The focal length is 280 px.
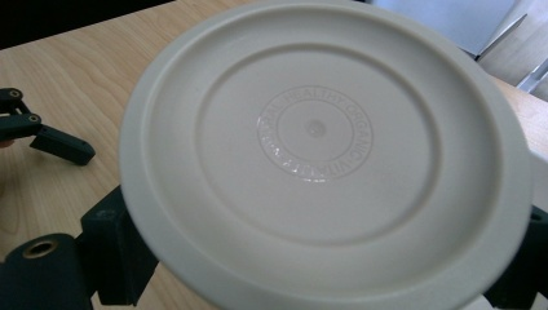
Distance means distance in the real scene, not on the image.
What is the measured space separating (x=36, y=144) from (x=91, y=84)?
4.51 inches

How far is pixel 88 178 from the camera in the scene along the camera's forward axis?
234mm

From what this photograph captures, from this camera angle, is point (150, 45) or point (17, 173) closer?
point (17, 173)

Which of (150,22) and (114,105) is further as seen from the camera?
(150,22)

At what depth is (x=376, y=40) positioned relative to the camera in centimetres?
9.0

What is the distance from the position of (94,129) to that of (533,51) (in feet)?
6.913

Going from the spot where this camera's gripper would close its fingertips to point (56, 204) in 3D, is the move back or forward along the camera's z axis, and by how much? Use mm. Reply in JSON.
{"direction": "forward", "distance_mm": 106}

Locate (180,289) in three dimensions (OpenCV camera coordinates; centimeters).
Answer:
(-6.2, 9.0, 18.6)

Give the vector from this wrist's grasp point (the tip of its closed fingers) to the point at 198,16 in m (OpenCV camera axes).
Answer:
(-0.120, -0.211, 0.300)

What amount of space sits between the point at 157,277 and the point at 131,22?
358mm

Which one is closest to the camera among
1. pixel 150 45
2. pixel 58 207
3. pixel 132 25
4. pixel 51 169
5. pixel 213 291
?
pixel 213 291

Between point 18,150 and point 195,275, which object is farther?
point 18,150

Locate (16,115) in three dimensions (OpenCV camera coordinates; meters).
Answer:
(-0.186, -0.028, 0.201)

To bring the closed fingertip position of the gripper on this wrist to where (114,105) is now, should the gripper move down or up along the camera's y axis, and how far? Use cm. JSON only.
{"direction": "up", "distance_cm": 5.8}

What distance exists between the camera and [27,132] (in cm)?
21.0

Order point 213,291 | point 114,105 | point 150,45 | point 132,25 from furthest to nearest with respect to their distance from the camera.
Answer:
point 132,25
point 150,45
point 114,105
point 213,291

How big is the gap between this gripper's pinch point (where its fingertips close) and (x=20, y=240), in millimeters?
217

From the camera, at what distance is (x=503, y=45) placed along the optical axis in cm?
155.3

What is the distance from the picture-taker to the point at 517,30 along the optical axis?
162.2 cm

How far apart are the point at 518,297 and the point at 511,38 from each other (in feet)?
6.943

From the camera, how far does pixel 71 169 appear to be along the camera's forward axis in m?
0.239

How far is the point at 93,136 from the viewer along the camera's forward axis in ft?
0.860

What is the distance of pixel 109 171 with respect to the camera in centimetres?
24.0

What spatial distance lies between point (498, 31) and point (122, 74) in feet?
5.184

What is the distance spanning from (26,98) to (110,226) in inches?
12.74

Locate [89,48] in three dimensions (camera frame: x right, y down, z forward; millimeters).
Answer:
(-230, -133, 349)

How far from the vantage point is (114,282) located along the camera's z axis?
6.8cm
